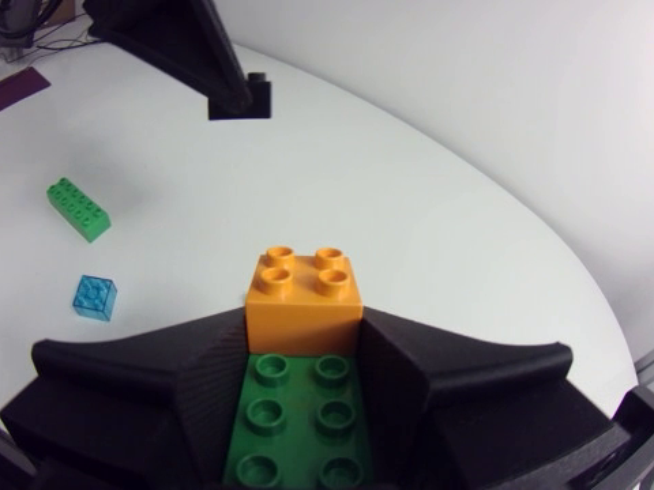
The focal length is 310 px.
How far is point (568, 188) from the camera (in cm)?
49.1
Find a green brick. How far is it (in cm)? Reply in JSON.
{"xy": [78, 208], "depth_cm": 25.4}
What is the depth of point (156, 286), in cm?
25.1
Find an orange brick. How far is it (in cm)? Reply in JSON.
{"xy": [305, 308], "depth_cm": 8.2}
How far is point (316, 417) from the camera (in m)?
0.069
